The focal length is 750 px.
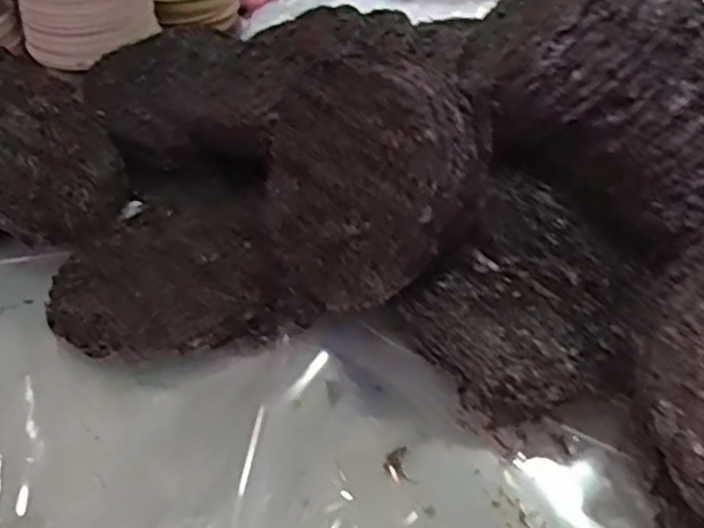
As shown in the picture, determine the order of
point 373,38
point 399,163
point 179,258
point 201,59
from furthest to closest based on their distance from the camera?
1. point 201,59
2. point 373,38
3. point 179,258
4. point 399,163

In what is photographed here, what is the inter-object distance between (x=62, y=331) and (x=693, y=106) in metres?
0.508

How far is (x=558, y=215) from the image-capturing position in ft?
2.084

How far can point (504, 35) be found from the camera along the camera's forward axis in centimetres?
65.0

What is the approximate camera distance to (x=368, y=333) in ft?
1.994

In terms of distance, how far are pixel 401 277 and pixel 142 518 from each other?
242 millimetres

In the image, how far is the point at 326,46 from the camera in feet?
2.310

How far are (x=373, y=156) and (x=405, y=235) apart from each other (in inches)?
2.92

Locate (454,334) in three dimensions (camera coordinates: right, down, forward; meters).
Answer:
(0.074, 0.052, 0.564)

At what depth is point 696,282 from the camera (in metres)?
0.522

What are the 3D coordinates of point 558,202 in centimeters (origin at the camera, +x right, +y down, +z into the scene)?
(17.2, -5.2, 64.1)

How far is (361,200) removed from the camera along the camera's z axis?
0.582 m

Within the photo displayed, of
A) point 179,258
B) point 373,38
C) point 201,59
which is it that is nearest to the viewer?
point 179,258

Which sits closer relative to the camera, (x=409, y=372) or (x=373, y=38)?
(x=409, y=372)

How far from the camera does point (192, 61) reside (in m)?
0.834

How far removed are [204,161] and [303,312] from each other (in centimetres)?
21.8

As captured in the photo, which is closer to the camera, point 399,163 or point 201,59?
point 399,163

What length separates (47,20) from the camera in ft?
2.713

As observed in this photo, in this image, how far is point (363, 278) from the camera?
1.868ft

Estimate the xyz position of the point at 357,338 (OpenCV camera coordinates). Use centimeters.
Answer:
(0.4, 5.9, 60.5)

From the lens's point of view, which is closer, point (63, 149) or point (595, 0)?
point (595, 0)

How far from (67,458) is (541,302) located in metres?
0.360

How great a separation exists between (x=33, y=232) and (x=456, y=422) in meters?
0.383
